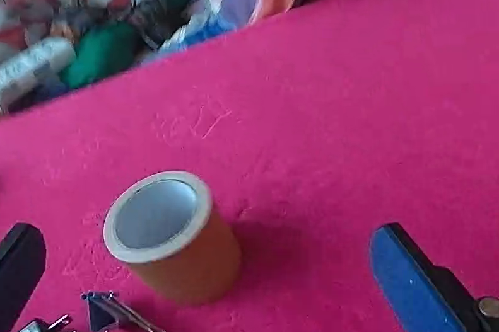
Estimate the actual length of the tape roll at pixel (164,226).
2.7 inches

